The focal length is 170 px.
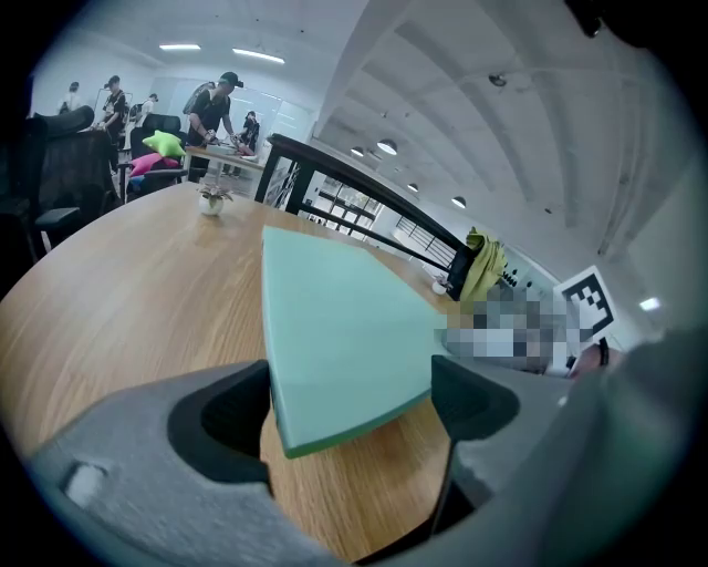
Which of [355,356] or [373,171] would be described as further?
[373,171]

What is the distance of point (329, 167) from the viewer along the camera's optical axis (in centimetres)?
61.2

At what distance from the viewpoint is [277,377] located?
6.3cm

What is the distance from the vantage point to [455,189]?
5638 millimetres

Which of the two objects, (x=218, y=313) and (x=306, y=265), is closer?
(x=306, y=265)

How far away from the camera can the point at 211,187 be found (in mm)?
288

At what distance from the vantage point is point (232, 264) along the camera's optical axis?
9.95 inches

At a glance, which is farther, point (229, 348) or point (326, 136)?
point (326, 136)

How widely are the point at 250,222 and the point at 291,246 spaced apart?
348 mm

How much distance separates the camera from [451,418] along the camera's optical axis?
0.176 ft

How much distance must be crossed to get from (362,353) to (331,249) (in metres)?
0.138

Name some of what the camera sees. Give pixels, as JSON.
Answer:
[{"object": "board", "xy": [344, 333]}]

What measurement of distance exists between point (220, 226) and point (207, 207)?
2.28 inches

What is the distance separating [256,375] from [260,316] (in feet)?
0.568

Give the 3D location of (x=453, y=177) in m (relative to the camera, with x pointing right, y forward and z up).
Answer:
(3.685, 5.092, 3.706)

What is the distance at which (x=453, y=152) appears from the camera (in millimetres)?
3827

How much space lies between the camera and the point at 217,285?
0.203 metres

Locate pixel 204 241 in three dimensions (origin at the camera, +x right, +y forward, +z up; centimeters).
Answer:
(-28.5, 25.2, 6.8)
